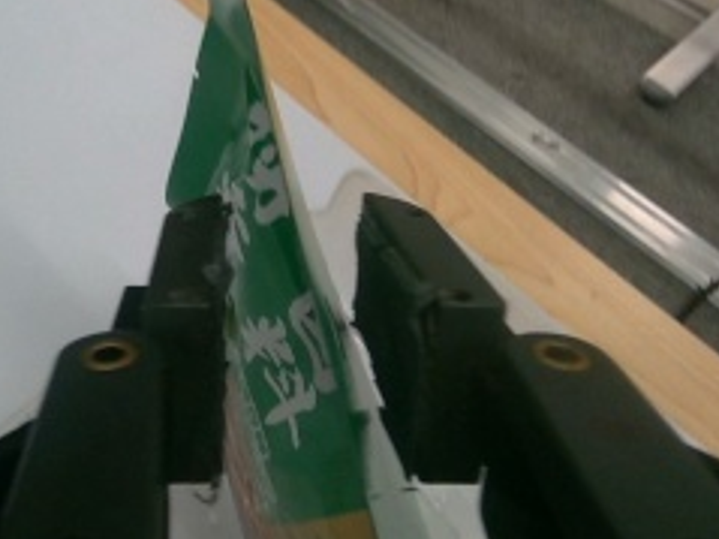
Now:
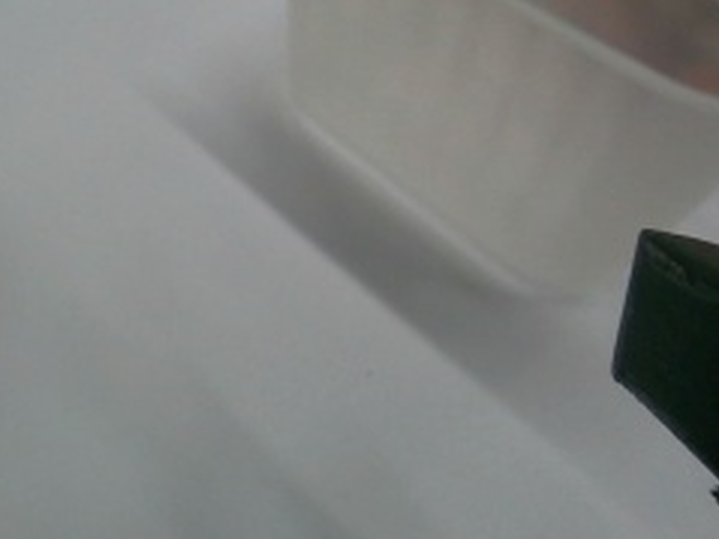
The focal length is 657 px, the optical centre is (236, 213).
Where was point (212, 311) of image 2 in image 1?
out of view
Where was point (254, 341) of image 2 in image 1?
out of view
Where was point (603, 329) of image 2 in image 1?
out of view
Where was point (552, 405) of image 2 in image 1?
out of view
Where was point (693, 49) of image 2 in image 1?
out of view
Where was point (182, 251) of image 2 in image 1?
out of view
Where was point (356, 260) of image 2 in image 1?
out of view
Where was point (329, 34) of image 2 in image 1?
out of view
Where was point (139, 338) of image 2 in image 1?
out of view
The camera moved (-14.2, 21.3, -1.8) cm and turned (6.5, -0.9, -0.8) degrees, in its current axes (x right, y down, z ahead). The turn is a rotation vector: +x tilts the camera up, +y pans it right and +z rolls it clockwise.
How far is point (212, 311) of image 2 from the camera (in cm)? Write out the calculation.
Match in image 1: out of view, so can't triangulate
Depth by eye ≈ 20.0 cm
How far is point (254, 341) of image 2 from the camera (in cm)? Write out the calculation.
Match in image 1: out of view, so can't triangulate
Depth by eye ≈ 19.4 cm
